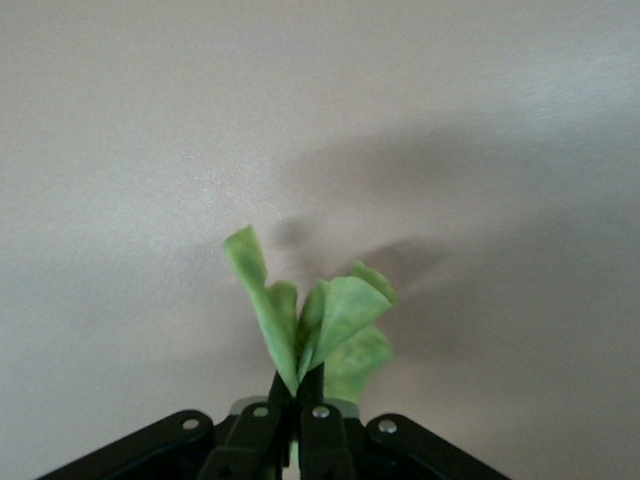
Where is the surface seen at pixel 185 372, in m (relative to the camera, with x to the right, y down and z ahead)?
(-0.069, 0.068, 0.206)

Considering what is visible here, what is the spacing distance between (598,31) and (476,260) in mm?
114

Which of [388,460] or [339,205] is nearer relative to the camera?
[388,460]

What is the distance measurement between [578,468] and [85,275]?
26.9cm

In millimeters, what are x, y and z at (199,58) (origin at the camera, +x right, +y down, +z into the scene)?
(-56, -84, 186)

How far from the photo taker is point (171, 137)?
7.53 inches

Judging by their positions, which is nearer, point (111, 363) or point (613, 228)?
point (613, 228)

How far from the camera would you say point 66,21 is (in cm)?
18.7

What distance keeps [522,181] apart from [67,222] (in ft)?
0.725

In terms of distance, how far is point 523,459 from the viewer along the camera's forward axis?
20.1cm

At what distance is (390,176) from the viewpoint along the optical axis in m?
0.187

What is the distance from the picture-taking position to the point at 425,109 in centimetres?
18.3

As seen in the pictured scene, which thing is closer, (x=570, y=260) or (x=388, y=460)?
(x=388, y=460)

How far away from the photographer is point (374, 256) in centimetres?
19.2

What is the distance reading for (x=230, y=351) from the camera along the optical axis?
0.202 metres

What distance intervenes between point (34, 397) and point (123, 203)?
11.7 cm

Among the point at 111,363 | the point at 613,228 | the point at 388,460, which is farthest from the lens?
the point at 111,363

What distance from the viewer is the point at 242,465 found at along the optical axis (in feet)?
0.291

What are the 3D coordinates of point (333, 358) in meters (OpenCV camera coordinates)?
(0.006, 0.052, 0.176)

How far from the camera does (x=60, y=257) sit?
0.202 meters

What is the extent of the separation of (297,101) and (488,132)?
89 millimetres

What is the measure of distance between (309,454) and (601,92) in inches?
7.61

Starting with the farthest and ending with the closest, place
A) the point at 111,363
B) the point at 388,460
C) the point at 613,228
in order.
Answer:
the point at 111,363
the point at 613,228
the point at 388,460
